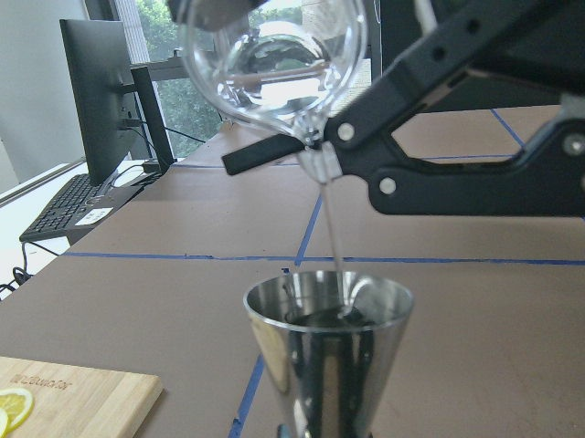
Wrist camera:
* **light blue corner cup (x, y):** not found
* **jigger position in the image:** (330,351)
